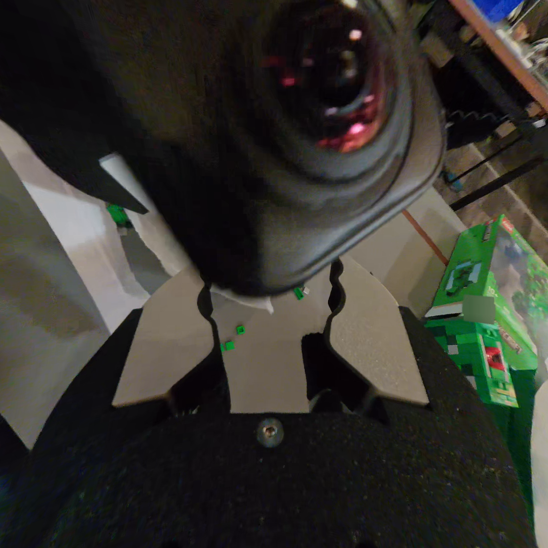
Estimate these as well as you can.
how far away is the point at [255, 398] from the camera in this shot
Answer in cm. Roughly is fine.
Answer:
Its depth is about 24cm.
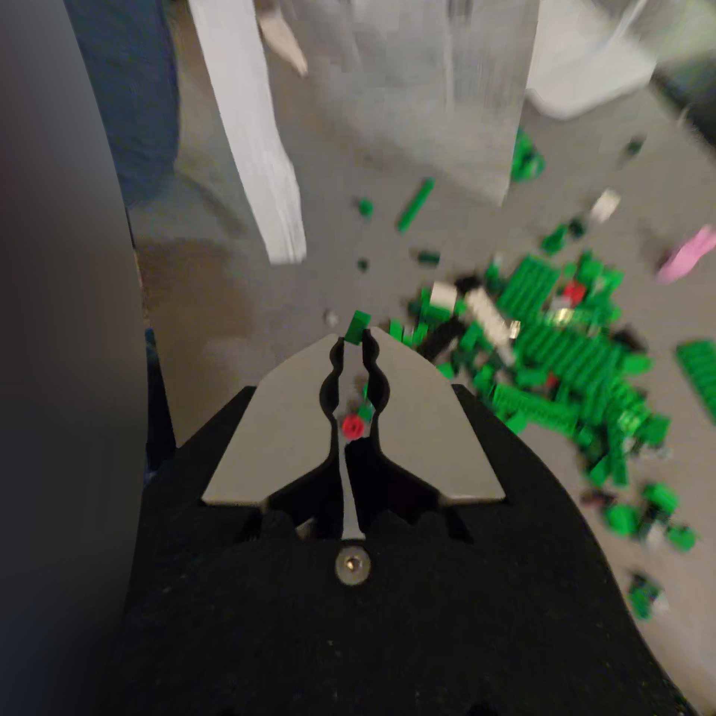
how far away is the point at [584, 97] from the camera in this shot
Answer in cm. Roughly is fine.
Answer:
Its depth is about 33cm.
